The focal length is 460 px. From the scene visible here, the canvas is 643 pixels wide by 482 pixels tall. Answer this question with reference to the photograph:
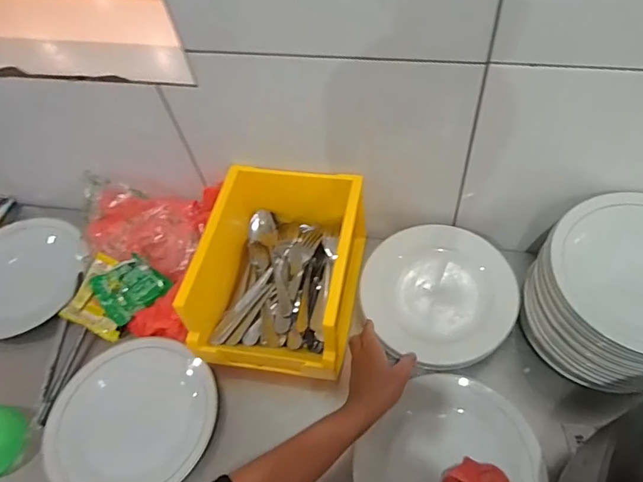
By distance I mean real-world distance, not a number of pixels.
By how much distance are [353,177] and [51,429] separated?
0.537 metres

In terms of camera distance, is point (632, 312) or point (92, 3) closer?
point (632, 312)

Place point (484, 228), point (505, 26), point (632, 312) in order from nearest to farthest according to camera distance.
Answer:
1. point (505, 26)
2. point (632, 312)
3. point (484, 228)

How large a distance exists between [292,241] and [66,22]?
1.741 ft

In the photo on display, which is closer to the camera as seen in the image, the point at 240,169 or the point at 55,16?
the point at 240,169

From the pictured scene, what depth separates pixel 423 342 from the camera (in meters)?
0.639

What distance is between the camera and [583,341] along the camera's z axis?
521 millimetres

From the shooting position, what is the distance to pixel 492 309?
24.82 inches

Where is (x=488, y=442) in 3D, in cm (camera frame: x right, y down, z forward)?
(21.2, 25.5, 54.9)

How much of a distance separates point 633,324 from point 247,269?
517mm

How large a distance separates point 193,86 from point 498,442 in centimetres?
58.8

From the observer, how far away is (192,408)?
61.7 cm

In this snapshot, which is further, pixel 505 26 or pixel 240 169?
pixel 240 169

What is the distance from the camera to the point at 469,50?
1.568 ft

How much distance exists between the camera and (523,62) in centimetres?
48.4

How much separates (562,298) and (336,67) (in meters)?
0.385

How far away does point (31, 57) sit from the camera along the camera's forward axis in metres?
0.785

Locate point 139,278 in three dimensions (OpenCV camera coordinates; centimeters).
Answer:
(-27.5, 5.8, 71.5)

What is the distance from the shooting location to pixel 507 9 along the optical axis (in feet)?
1.443

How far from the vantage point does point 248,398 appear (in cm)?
64.0

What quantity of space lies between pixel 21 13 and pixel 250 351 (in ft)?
2.192

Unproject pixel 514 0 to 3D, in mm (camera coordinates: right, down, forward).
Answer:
(183, -227, 433)

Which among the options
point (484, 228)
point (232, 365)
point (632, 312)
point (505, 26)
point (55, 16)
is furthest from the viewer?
point (55, 16)
